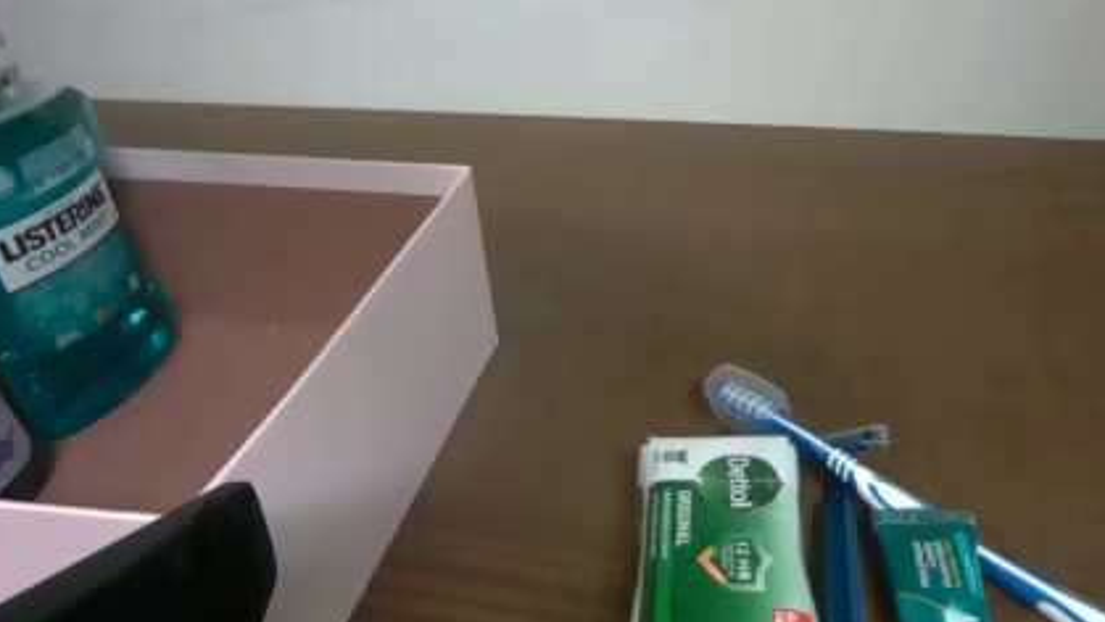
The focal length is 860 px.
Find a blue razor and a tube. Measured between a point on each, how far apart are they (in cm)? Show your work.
Blue razor: at (842, 533), depth ≈ 28.8 cm
Tube: at (932, 602), depth ≈ 25.6 cm
Difference in the image plane ≈ 2.3 cm
Depth difference = 28.8 - 25.6 = 3.2 cm
Total distance = sqrt(difference in the image plane^2 + depth difference^2) = sqrt(2.3^2 + 3.2^2) = 3.9 cm
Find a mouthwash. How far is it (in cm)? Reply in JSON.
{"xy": [17, 233], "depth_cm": 31.6}
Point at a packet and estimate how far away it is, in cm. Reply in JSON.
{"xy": [729, 562], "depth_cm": 25.6}
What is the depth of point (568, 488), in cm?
32.5
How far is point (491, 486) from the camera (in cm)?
32.7
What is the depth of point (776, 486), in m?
0.285
